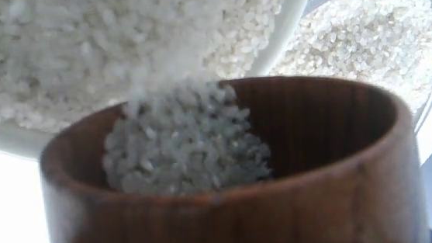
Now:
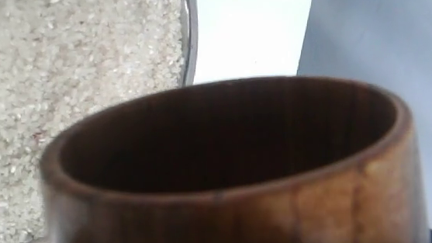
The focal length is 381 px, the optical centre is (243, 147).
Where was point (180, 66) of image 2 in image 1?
hidden
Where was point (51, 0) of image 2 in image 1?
hidden
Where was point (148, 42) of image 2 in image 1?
hidden
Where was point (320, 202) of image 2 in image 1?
moved
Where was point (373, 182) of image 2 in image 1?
moved
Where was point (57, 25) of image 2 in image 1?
hidden
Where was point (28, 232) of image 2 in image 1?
out of view
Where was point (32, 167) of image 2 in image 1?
hidden
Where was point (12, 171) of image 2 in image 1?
hidden
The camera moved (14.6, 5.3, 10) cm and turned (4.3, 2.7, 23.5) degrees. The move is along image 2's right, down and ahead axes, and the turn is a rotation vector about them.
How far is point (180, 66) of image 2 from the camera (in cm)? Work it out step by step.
Match in image 1: hidden, so can't triangulate
Depth ~ 24.0 cm
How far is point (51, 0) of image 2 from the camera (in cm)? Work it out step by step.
Match in image 1: hidden, so can't triangulate
Depth ~ 17.2 cm
